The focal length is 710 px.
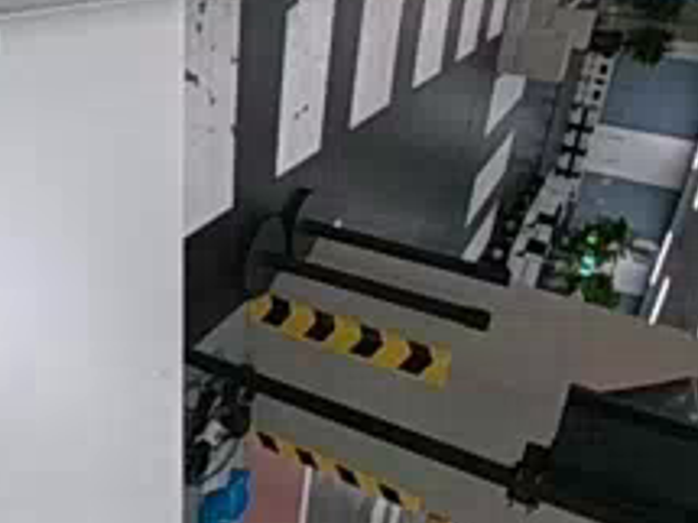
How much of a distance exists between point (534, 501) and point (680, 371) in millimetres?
1336

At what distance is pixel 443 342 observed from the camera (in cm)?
276.1

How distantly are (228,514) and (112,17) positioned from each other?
109.11 inches

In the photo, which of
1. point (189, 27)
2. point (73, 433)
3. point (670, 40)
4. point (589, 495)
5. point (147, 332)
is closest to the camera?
point (73, 433)

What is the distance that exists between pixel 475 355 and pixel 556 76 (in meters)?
4.40

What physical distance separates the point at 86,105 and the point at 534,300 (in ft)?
9.11

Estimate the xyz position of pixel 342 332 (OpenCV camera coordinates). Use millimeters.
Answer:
(-34, 268, 2662)

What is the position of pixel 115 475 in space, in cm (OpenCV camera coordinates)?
(-23.8, 21.9, 69.1)

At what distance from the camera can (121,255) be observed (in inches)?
23.60

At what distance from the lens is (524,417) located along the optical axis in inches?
101.98

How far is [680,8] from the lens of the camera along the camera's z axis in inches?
537.91

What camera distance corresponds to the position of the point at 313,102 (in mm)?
2823

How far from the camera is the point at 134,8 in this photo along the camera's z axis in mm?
529

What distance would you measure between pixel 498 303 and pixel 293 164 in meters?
1.04

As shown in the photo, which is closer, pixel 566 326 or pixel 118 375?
pixel 118 375

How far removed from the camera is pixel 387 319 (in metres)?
2.81

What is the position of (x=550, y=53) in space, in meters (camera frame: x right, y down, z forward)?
(1.726, -1.819, 6.409)

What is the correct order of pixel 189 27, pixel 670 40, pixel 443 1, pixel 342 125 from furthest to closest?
pixel 670 40
pixel 443 1
pixel 342 125
pixel 189 27

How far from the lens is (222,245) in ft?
8.00

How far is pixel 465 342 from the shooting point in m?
2.78

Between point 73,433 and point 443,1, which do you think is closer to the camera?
point 73,433

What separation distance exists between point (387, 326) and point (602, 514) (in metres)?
1.27

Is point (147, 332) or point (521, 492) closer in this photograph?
point (147, 332)
